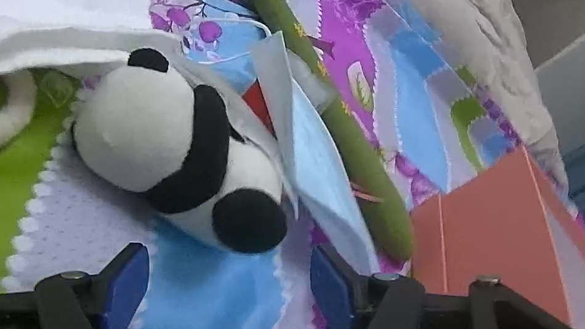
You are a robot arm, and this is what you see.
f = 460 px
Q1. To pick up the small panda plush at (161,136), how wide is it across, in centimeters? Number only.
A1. 5.7

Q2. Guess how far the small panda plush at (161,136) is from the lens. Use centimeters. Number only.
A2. 19.7

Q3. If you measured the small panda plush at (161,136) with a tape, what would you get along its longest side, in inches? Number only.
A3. 4.0

